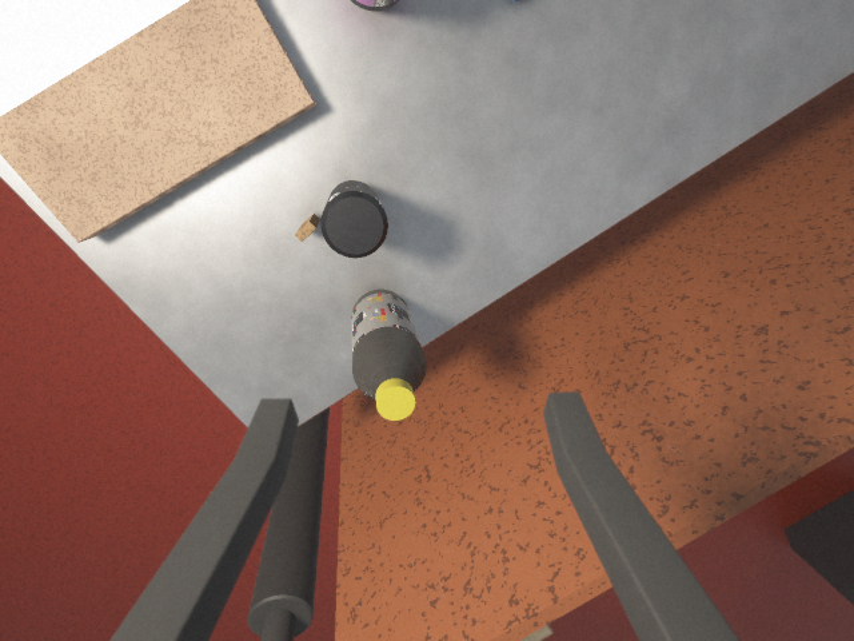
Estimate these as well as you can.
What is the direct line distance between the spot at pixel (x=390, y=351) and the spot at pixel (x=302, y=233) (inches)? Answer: 5.7 inches
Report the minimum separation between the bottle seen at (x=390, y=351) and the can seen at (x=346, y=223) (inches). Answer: 2.7 inches
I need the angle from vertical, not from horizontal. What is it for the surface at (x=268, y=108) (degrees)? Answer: 90 deg
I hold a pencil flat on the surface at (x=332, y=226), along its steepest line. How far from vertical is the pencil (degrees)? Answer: 88 deg
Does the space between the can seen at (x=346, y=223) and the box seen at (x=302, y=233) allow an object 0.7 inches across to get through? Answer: no
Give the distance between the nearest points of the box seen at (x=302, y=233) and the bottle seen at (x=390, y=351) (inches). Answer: 3.6 inches
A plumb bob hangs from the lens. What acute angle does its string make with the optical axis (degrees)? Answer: 23 deg
